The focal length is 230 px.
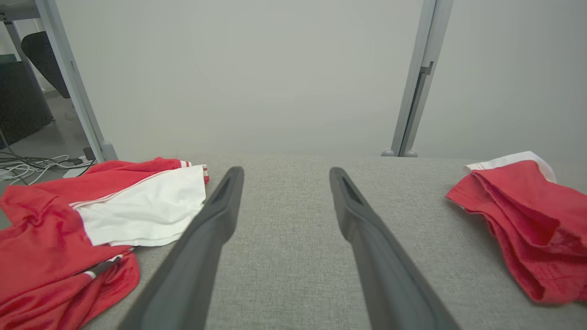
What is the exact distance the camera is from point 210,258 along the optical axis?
0.07 metres

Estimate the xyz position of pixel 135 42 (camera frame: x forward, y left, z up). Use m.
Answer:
(0.599, 0.435, 0.320)

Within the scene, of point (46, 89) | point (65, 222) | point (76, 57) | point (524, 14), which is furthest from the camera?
point (46, 89)

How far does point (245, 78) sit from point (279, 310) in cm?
58.3

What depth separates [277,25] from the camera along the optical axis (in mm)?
560

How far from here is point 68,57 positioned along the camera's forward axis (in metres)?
0.63

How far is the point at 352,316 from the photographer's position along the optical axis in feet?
0.55

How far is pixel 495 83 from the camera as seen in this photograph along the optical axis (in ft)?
1.93

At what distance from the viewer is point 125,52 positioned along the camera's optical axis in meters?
0.61

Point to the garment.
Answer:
(518, 215)

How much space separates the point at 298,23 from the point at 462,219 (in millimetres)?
538

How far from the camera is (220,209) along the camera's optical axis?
7.9 cm

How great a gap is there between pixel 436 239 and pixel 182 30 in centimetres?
70.3

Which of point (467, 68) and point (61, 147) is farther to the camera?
point (61, 147)

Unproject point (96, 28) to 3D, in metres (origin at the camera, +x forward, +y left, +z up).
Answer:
(0.585, 0.541, 0.360)

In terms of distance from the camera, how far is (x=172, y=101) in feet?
2.21

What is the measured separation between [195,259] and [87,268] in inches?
7.63

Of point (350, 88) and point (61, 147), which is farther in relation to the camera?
point (61, 147)
